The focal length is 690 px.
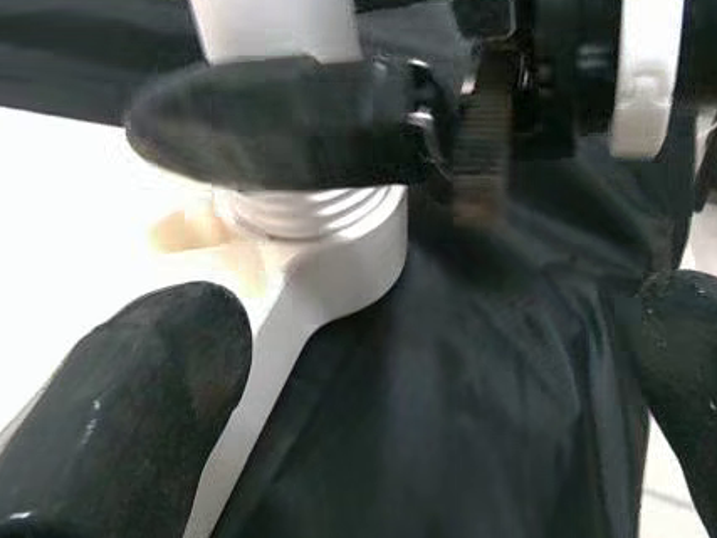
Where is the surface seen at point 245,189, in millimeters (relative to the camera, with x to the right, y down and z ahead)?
(-25, -18, 151)

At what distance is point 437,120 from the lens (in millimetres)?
122

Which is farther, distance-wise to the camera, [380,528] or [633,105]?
[380,528]

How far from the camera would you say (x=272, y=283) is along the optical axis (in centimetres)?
16.5

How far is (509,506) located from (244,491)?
6.0 centimetres

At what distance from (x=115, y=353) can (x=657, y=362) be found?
6.9 centimetres

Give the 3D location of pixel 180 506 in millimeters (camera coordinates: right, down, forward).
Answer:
(-20, 27, 77)

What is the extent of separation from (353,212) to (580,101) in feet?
0.203

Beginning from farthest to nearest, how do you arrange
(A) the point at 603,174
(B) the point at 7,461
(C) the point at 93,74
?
(C) the point at 93,74
(A) the point at 603,174
(B) the point at 7,461

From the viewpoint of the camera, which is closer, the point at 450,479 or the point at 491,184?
the point at 491,184

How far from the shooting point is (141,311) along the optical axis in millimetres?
79

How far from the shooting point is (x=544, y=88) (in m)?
0.123

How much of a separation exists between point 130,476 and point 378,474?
3.98 inches

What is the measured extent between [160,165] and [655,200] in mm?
144

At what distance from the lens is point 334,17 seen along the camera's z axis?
0.473 ft

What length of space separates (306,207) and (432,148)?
0.048 meters

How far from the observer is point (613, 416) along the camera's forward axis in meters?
0.166

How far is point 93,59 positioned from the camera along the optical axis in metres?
0.276

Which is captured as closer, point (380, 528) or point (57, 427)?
point (57, 427)

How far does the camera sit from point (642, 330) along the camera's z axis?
9.5 centimetres

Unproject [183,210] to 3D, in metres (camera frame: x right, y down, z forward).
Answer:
(-0.047, -0.016, 0.186)

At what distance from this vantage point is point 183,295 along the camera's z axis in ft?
0.284

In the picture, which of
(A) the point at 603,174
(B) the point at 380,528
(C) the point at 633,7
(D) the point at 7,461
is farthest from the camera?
(A) the point at 603,174
